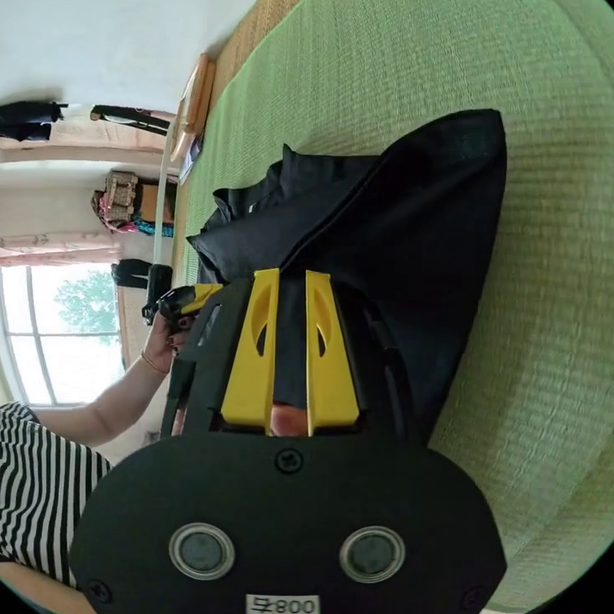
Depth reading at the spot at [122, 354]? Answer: The camera is 3197 mm from the spot at [122, 354].
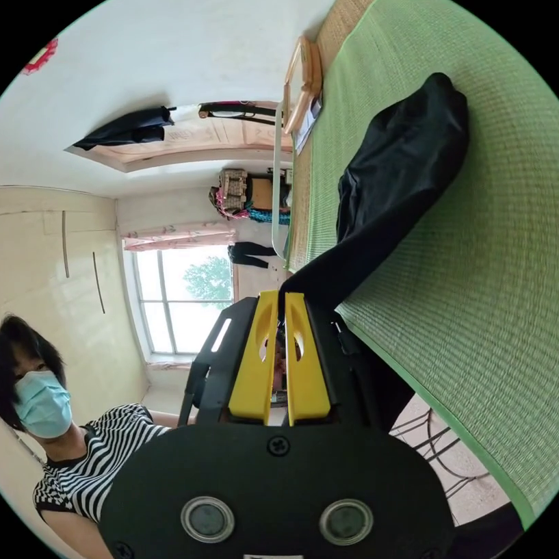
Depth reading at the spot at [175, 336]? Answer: The camera is 4302 mm from the spot at [175, 336].
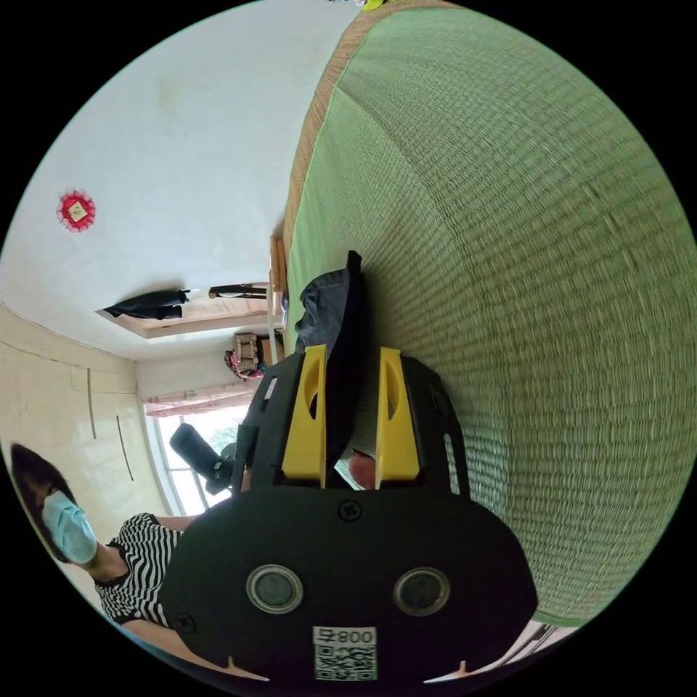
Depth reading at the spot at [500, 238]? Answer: The camera is 87 mm from the spot at [500, 238].
